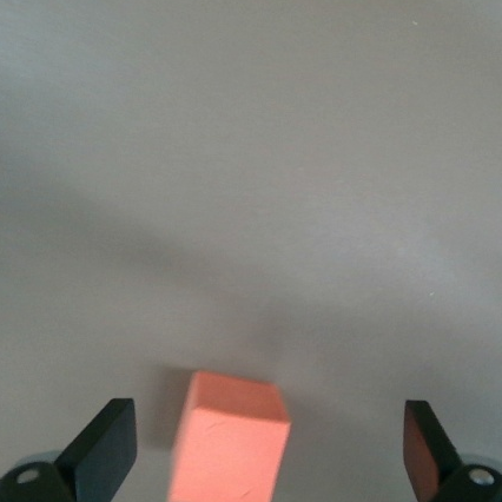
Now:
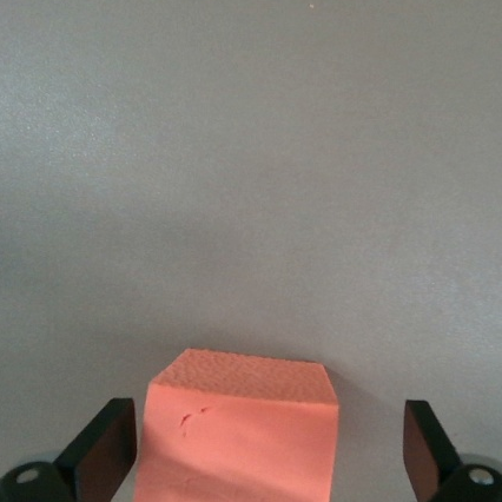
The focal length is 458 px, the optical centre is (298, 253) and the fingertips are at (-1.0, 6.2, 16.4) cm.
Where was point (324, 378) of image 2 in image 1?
[280, 399]
